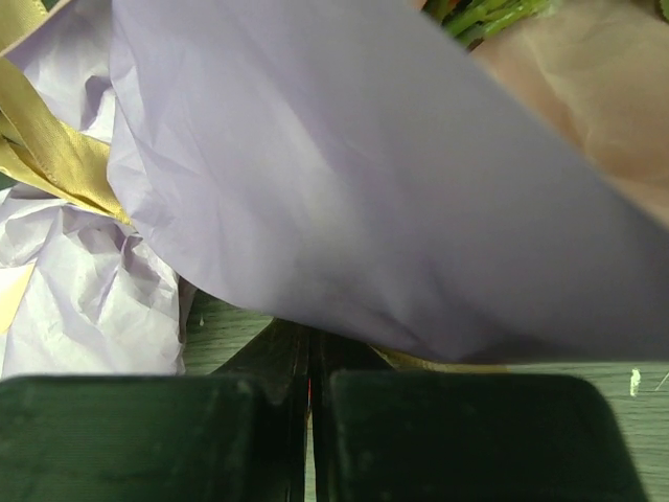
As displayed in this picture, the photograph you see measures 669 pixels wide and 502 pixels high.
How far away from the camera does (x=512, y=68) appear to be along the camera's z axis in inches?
4.85

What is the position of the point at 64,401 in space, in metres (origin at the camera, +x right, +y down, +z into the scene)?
(-0.020, 0.011, 0.033)

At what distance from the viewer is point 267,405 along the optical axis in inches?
1.52

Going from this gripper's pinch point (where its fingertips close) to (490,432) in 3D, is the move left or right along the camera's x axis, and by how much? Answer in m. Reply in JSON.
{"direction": "right", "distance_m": 0.019}

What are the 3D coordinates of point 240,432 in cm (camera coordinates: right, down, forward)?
(-0.7, 1.4, 3.3)

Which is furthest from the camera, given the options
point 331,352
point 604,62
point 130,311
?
point 130,311

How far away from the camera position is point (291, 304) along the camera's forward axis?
0.097 meters

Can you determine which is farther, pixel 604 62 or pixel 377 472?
pixel 604 62

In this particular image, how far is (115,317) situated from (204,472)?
0.127m

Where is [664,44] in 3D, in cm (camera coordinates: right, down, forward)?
(8.4, -5.3, 11.6)

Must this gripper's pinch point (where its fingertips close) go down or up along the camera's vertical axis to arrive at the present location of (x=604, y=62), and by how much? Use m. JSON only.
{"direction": "up", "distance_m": 0.067}

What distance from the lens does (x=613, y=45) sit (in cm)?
11.9

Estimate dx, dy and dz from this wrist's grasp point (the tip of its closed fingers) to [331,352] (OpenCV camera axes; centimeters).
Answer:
(0.7, 0.3, -5.8)

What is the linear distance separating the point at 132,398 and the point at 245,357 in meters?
0.058

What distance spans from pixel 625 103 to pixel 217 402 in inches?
5.20

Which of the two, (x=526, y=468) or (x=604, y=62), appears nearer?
(x=526, y=468)

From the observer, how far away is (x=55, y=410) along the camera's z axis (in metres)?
0.032

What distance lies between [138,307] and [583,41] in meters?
0.149

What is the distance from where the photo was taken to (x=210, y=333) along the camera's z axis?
0.637 feet

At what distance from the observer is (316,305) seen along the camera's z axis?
0.095 metres

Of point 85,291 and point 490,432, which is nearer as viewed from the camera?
point 490,432

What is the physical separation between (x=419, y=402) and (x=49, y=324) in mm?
150

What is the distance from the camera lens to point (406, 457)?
0.102 feet

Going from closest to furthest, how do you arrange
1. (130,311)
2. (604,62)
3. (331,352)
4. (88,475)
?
(88,475) < (331,352) < (604,62) < (130,311)

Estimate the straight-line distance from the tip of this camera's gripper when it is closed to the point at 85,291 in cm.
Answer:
7.2

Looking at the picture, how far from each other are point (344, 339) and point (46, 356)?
0.112 metres

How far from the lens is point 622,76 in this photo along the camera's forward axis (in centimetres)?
12.0
